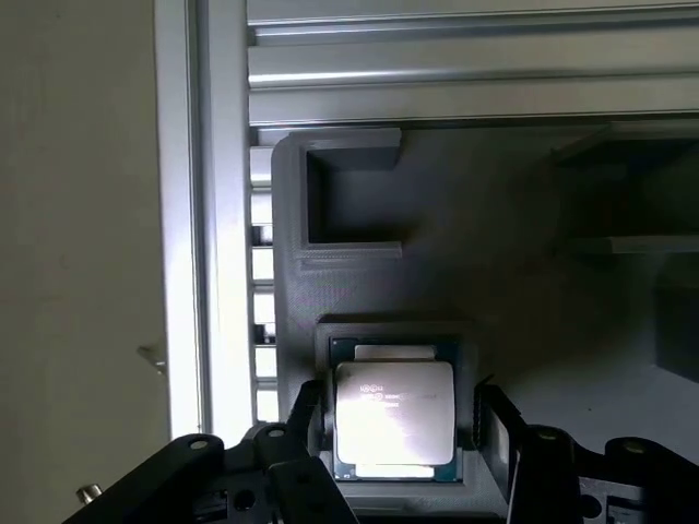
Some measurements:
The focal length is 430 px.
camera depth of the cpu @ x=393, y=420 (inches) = 5.9
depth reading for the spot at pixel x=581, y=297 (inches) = 6.3
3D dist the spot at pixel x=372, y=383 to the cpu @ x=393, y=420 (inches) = 0.6
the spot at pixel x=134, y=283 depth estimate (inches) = 41.1
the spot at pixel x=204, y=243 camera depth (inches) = 6.9
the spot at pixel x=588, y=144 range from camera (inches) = 5.2
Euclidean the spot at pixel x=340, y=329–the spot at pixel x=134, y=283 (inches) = 40.6
